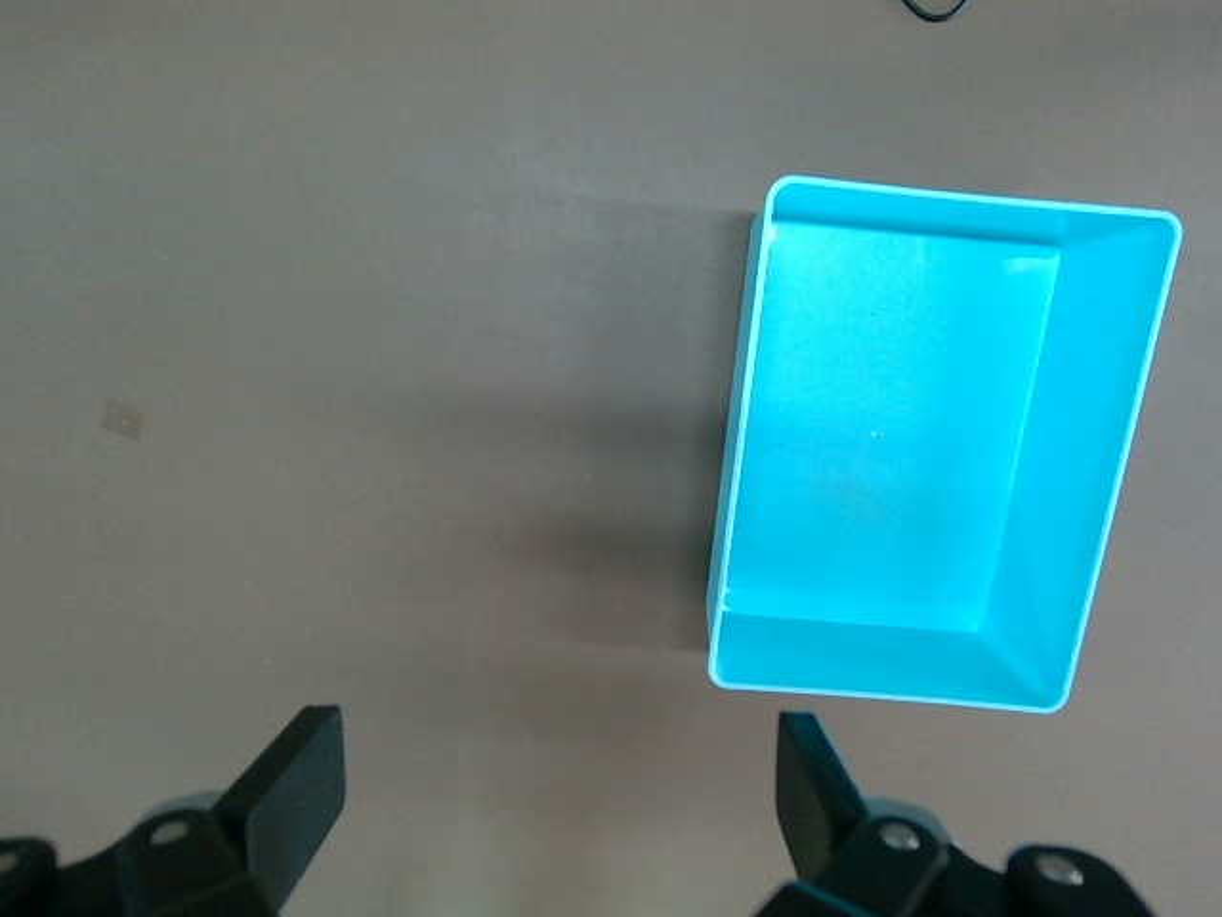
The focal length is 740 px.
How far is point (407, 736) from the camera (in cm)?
60.3
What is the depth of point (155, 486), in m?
0.561
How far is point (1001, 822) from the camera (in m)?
0.616
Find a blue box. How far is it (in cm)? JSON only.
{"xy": [936, 440], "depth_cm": 54.9}
